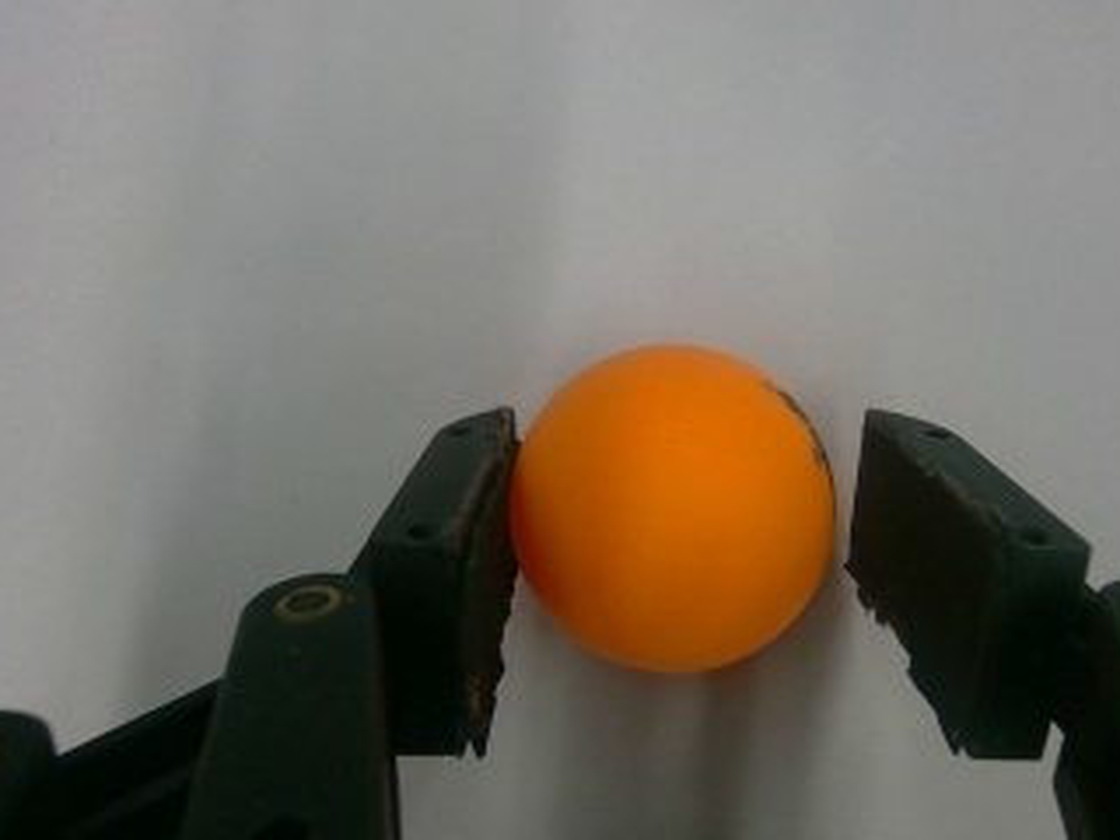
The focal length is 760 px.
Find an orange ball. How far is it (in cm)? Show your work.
Pixel: (673, 509)
Edges: (672, 344), (672, 670)
Apparent span = 670 - 344 = 326 px
Real span ≈ 3.4 cm
Distance = focal length · real span / apparent span = 760 · 3.4 / 326 = 7.9 cm
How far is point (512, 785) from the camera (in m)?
0.117
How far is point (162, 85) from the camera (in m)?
0.134
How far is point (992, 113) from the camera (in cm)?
12.5
